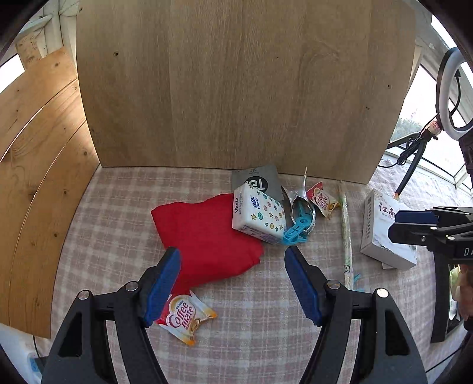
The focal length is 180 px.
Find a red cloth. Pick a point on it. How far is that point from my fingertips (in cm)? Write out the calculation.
Where the fingertips would meet: at (233, 247), depth ≈ 13.1 cm
Red cloth: at (215, 251), depth ≈ 18.4 cm
Ahead = object depth − fingertip depth = 18.4 − 13.1 = 5.3 cm
Right of the fingertips ≈ -1.8 cm
Down from the fingertips ≈ 1.8 cm
Straight-line distance = √(ahead² + right² + down²) = √(5.3² + (-1.8)² + 1.8²) = 5.9 cm
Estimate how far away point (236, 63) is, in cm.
17.4
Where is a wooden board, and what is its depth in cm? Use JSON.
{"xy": [196, 83], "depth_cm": 19.4}
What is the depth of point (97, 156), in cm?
28.4
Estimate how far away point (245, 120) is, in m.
0.232
